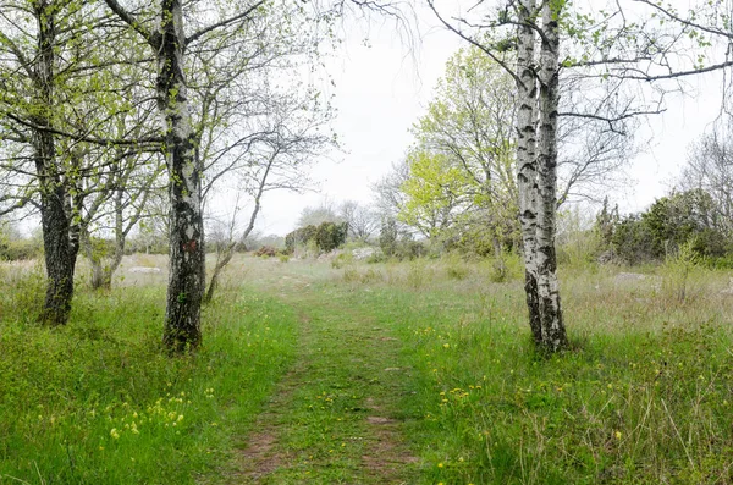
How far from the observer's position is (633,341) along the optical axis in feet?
22.7

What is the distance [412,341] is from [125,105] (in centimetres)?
627

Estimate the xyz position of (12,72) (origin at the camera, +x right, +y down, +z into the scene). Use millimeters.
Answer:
(-4974, -2388, 6363)

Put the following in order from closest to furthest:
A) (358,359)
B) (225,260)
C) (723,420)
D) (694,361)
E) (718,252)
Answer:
1. (723,420)
2. (694,361)
3. (358,359)
4. (225,260)
5. (718,252)

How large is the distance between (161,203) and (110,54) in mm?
5840

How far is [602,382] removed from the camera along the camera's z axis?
16.8 ft

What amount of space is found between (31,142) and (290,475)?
794 cm

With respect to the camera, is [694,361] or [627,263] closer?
[694,361]

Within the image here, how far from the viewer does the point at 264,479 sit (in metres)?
3.83

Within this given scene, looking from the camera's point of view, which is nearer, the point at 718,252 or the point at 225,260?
the point at 225,260

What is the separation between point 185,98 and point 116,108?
1303 mm

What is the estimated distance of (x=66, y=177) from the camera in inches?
275

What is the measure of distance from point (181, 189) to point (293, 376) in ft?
11.0

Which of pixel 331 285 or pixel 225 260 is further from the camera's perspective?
pixel 331 285

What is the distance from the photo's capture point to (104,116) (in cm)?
998

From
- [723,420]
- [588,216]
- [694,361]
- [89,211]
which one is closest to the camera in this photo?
[723,420]

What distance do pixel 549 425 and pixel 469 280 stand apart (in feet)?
51.2

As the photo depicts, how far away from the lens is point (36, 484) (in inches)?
127

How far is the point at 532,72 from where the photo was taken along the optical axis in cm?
662

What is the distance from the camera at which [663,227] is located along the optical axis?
94.4ft

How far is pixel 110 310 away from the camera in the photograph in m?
9.89

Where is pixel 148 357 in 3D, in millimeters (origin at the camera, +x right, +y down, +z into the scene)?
(-3033, 1597, 6293)

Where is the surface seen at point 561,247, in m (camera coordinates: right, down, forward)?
(8.53, 0.21, 19.81)
